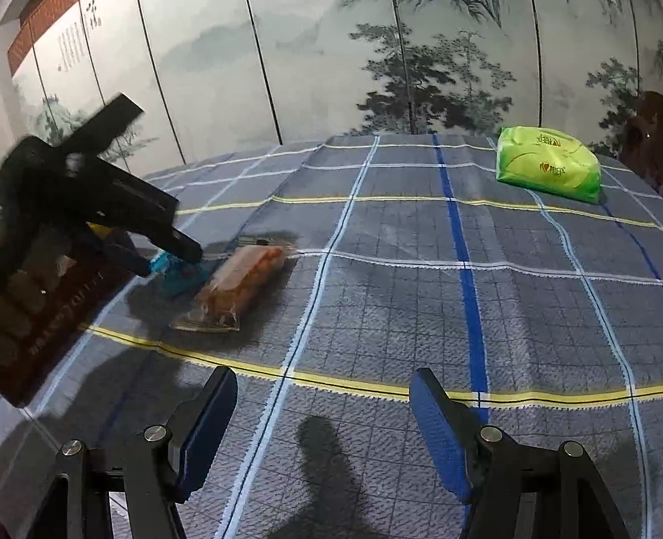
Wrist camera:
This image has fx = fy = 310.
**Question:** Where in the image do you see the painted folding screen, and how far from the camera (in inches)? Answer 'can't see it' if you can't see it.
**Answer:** (320, 50), 33.5 inches

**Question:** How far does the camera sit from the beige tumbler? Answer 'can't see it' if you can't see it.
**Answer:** can't see it

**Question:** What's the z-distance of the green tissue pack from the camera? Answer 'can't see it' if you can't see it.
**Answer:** Approx. 10.6 inches

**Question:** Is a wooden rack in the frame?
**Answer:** No

